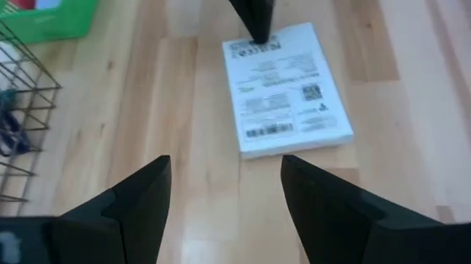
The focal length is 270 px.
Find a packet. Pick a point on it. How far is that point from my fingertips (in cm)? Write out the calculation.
Where the fingertips would meet: at (229, 168), depth ≈ 11.0 cm
Packet: at (286, 88), depth ≈ 24.2 cm
Ahead = object depth - fingertip depth = 24.2 - 11.0 = 13.2 cm
Right of the fingertips ≈ 6.3 cm
Down from the fingertips ≈ -4.7 cm
Total distance = √(ahead² + right² + down²) = √(13.2² + 6.3² + (-4.7)²) = 15.4 cm
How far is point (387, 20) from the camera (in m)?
0.257
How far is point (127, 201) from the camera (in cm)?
6.7
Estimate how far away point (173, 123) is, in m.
0.266
